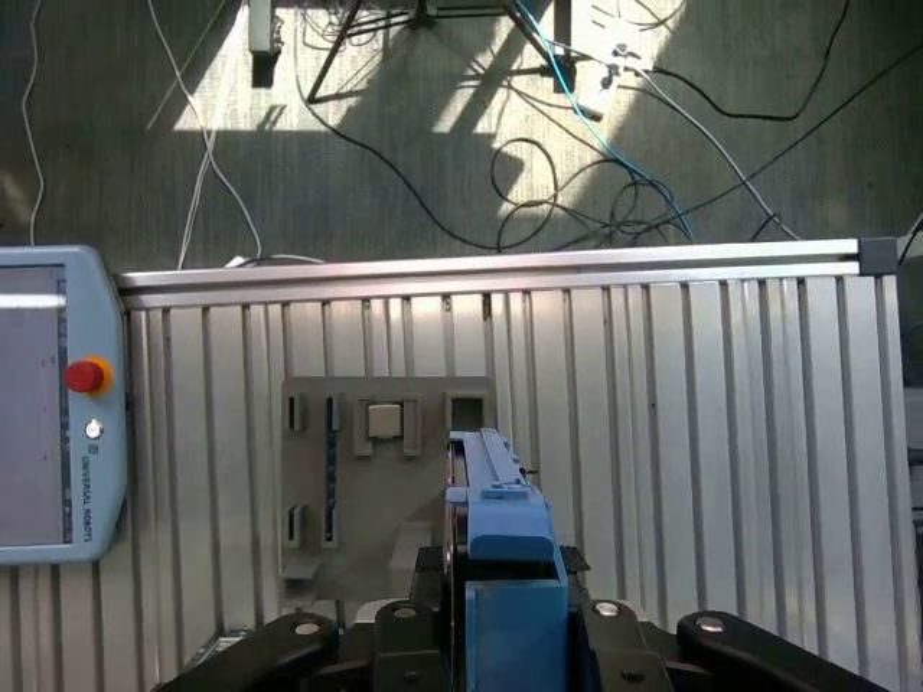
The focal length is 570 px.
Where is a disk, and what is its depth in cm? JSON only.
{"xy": [485, 467], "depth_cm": 17.7}
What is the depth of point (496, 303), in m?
0.572
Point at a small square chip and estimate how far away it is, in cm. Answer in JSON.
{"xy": [382, 421], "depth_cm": 54.8}
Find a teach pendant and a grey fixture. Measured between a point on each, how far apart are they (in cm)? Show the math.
Teach pendant: at (58, 404), depth ≈ 53.0 cm
Grey fixture: at (325, 476), depth ≈ 55.0 cm
Gap in the image plane ≈ 25.7 cm
Depth gap = 55.0 - 53.0 = 2.0 cm
Distance = √(gap in the image plane² + depth gap²) = √(25.7² + 2.0²) = 25.8 cm
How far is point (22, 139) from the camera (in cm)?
141.3
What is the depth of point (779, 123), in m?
1.444
